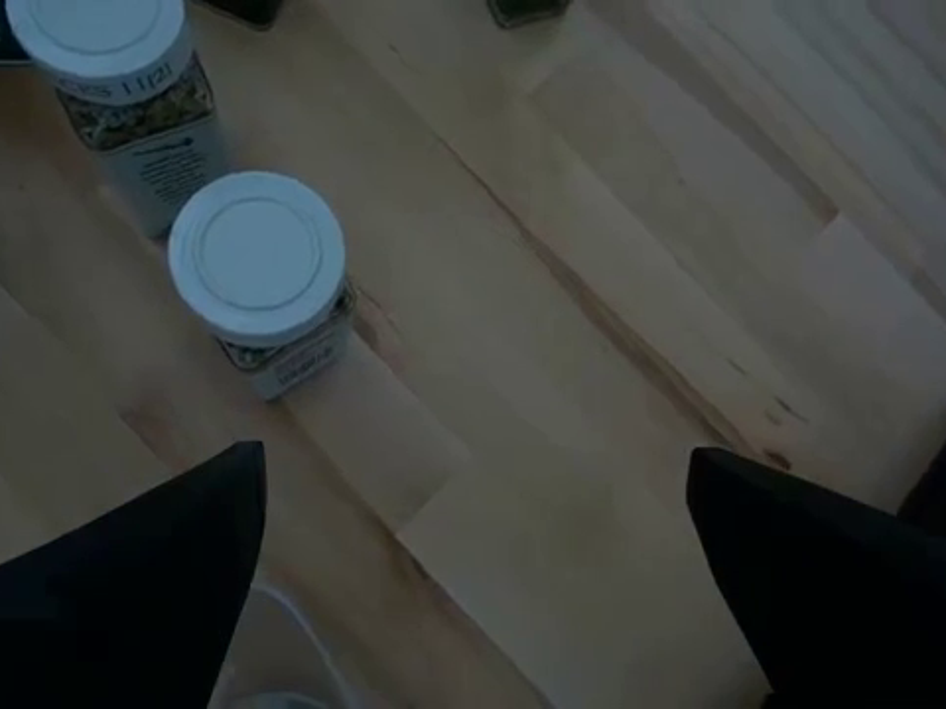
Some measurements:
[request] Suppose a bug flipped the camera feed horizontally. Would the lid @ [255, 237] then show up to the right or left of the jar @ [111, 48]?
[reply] left
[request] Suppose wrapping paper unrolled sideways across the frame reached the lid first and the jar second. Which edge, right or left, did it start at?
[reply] right
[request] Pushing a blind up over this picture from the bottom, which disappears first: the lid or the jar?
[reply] the lid
